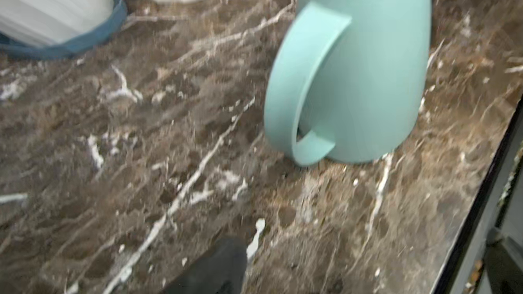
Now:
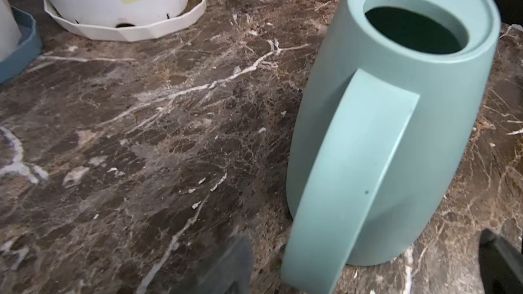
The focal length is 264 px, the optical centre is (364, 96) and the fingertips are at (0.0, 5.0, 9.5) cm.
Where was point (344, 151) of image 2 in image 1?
[290, 55]
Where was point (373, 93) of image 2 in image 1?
[318, 21]
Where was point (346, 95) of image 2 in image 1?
[299, 23]
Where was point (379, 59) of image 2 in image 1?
out of view
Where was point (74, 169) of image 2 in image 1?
[157, 93]
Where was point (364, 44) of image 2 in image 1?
out of view
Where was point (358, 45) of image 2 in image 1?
out of view
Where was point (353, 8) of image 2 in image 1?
out of view
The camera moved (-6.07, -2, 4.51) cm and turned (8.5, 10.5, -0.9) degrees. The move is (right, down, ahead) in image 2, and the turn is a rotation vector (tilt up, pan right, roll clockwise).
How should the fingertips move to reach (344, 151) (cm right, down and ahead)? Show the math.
Match in image 1: (290, 55)
Lens distortion: small
Corrected for the turn = (290, 55) rotated by (-8.5, -10.5, 0.9) degrees = (236, 91)
Shift in x = 236 - 344 = -108 px
Pixels from centre = 236 - 364 = -128 px
Depth = (focal length · move right - pixels from centre · move ahead) / shift = (264 · (-6.07) - (-128) · 4.51) / (-108) = (-1602.48 - (-577.28)) / (-108) = -1025.2 / (-108) = 9.5 cm
Right of the camera ≈ -0.7 cm
Down from the camera ≈ 1.8 cm
From the fingertips = (right, down, depth) - fingertips = (-0.7, 1.8, 9.5) - (0.0, 5.0, 9.5) = (-0.7, -3.2, 0.0) cm
Between the fingers? no
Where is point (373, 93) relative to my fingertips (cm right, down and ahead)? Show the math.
Match in image 1: (318, 21)
Lens distortion: small
Corrected for the turn = (318, 21) rotated by (-8.5, -10.5, 0.9) degrees = (269, 58)
Shift in x = 269 - 373 = -104 px
Pixels from centre = 269 - 364 = -95 px
Depth = (focal length · move right - pixels from centre · move ahead) / shift = (264 · (-6.07) - (-95) · 4.51) / (-104) = (-1602.48 - (-428.45)) / (-104) = -1174.03 / (-104) = 11.3 cm
Right of the camera = (x - centre x) · depth / focal length = (373 - 364) · 11.3 / 264 = 0.4 cm
Down from the camera = (y - centre y) · depth / focal length = (93 - 96) · 11.3 / 264 = -0.1 cm
From the fingertips = (right, down, depth) - fingertips = (0.4, -0.1, 11.3) - (0.0, 5.0, 9.5) = (0.4, -5.1, 1.8) cm
Between the fingers? no
